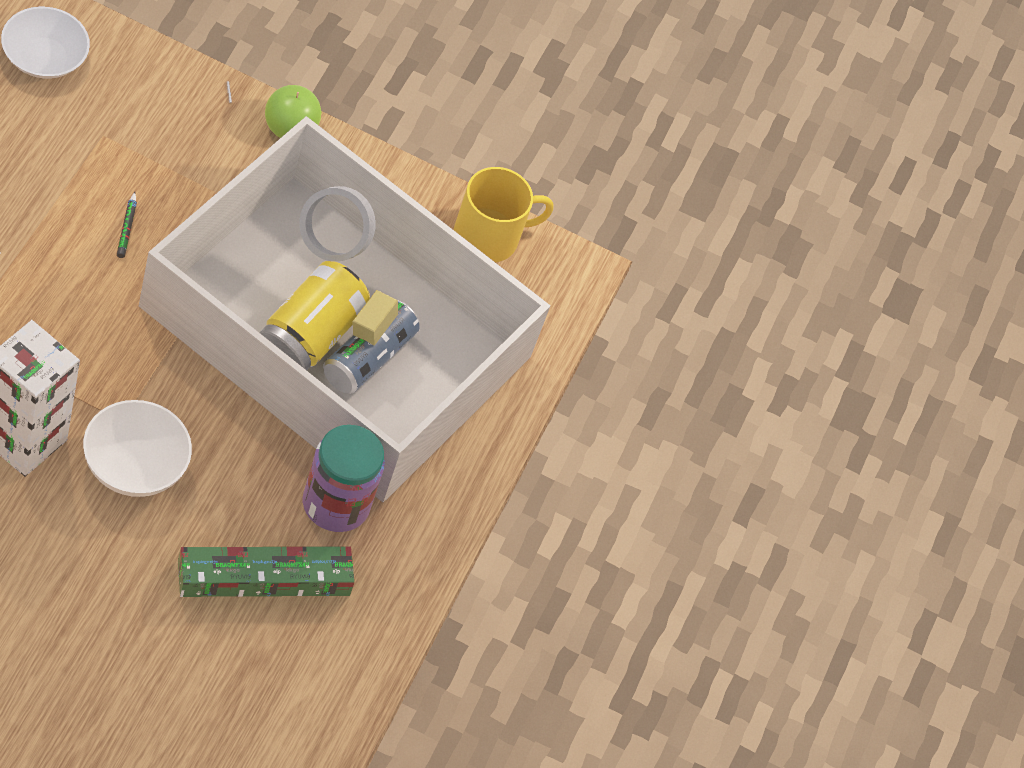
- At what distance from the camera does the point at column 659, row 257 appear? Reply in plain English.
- The scene depth at the point at column 659, row 257 is 513 cm.
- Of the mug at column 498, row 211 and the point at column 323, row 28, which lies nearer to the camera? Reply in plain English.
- Between the point at column 323, row 28 and the mug at column 498, row 211, the nearer to the camera turns out to be the mug at column 498, row 211.
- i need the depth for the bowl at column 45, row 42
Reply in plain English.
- The estimated depth of the bowl at column 45, row 42 from the camera is 399 cm.
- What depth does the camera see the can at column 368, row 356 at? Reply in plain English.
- The can at column 368, row 356 lies at roughly 378 cm from the camera.
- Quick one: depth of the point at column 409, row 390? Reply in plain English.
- The distance from the camera to the point at column 409, row 390 comes out to 382 cm.
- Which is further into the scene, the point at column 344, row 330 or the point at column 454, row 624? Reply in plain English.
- Measured from the camera, the farther of the point at column 344, row 330 and the point at column 454, row 624 is the point at column 454, row 624.
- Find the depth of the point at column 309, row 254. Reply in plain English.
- The depth of the point at column 309, row 254 is 390 cm.
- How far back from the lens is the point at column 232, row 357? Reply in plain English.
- The point at column 232, row 357 sits 374 cm from the camera.
